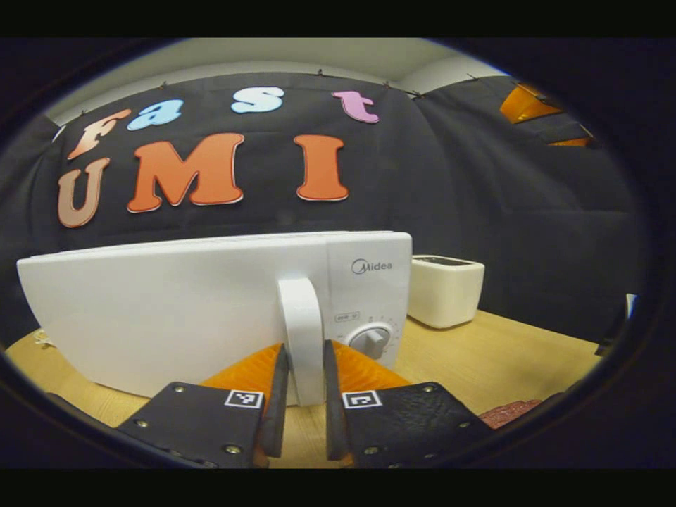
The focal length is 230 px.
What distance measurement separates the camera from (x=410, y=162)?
785 millimetres

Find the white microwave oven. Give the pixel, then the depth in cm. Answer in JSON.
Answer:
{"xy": [164, 317], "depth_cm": 10.7}

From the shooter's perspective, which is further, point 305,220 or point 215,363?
point 305,220

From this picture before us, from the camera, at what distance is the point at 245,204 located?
0.611 metres

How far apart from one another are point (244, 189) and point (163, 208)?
26.6cm

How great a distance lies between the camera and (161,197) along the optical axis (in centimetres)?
50.1

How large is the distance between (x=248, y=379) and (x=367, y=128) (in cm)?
91.0

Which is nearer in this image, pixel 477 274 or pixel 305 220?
pixel 477 274

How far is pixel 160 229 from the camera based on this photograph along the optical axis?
1.698 feet

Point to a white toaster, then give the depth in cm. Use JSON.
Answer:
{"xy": [445, 289], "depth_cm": 34.8}

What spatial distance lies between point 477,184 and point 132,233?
44.18 inches

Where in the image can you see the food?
[508,412]

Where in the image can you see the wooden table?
[516, 353]

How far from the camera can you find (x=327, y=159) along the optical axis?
690 millimetres

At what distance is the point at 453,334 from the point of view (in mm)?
353

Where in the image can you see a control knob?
[370, 342]

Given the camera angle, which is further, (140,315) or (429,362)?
(429,362)

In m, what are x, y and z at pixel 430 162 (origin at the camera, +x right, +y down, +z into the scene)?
(0.371, -0.391, 0.752)

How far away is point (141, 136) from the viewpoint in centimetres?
43.3

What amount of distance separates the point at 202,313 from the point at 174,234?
1.940 feet

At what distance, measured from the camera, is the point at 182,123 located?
49.0 centimetres

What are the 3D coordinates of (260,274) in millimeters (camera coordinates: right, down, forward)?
(-45, 14, 123)
